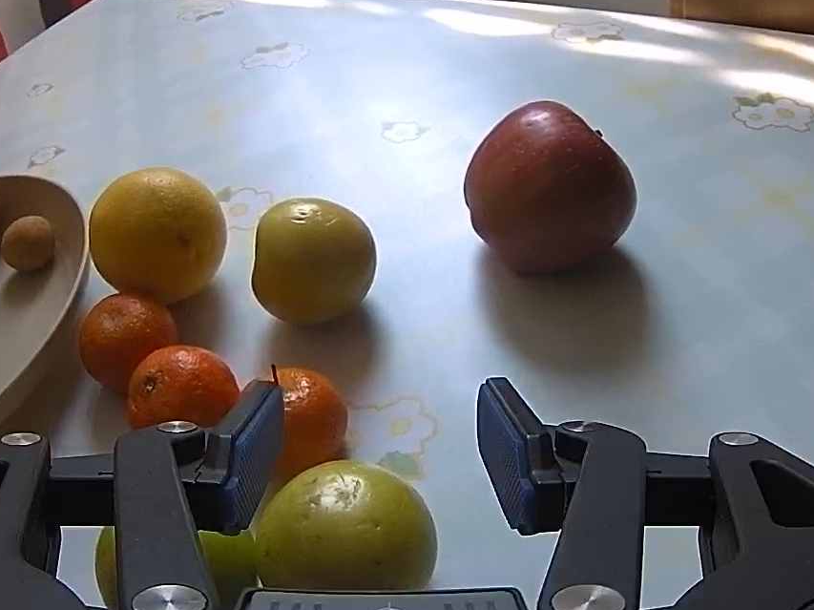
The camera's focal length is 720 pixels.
> In the robot's view, is the brownish-red wrinkled apple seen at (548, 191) wider than 40 millimeters? Return a boolean.
true
> Is the brownish-red wrinkled apple to the left or right of the large yellow citrus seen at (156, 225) in the image?
right
